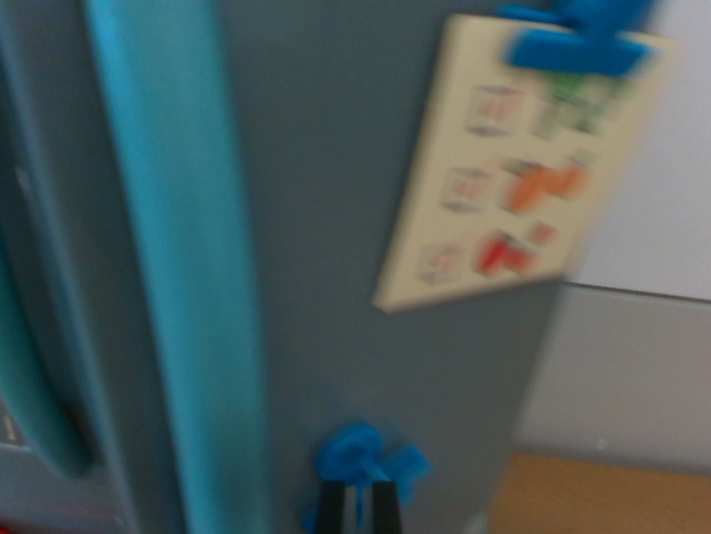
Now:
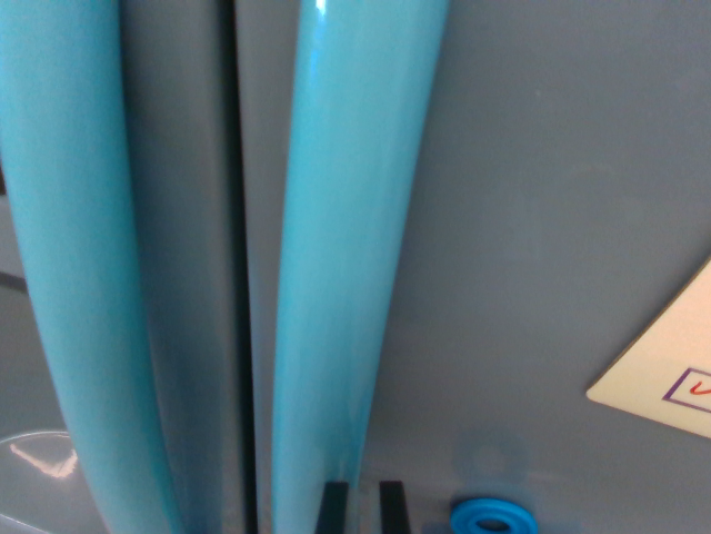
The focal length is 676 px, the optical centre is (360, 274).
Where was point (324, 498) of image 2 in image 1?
on the gripper
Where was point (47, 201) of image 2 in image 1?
out of view
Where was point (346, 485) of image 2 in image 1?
on the gripper
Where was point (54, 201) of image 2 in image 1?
out of view
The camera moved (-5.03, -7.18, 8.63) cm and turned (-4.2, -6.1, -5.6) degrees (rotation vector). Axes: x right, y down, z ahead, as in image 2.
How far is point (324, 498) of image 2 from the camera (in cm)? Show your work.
In image 1: it moves with the camera, so can't triangulate
Estimated depth ≈ 13.6 cm
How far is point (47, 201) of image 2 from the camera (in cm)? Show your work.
In image 1: out of view, so can't triangulate
Estimated depth ≈ 12.9 cm
